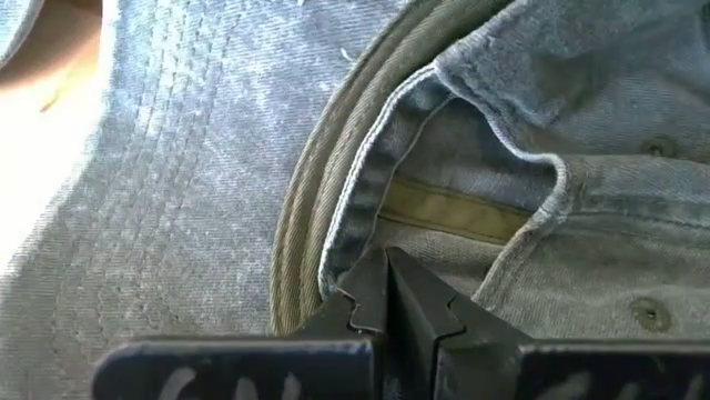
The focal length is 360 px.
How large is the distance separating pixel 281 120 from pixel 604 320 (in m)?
0.121

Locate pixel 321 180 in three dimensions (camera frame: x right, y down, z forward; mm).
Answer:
(-12, -7, 113)

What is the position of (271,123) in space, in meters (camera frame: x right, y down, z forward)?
(-0.029, -0.026, 0.120)

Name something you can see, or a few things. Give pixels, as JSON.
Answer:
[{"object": "grey denim cap", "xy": [533, 211]}]

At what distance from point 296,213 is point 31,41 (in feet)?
0.382

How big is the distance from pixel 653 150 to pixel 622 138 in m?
0.013

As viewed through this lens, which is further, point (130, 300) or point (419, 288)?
point (130, 300)

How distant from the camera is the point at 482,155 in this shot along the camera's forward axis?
12.1 cm

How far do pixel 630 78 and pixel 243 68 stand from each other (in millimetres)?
134

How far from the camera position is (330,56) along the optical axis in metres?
0.116

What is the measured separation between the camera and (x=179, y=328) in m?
0.112

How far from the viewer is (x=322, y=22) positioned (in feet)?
0.381

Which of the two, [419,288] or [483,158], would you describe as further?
[483,158]

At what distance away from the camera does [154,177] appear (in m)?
0.118

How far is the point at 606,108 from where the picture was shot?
123 millimetres

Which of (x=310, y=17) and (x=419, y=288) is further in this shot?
(x=310, y=17)

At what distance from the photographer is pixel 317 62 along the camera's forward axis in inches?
4.62

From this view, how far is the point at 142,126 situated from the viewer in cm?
12.1
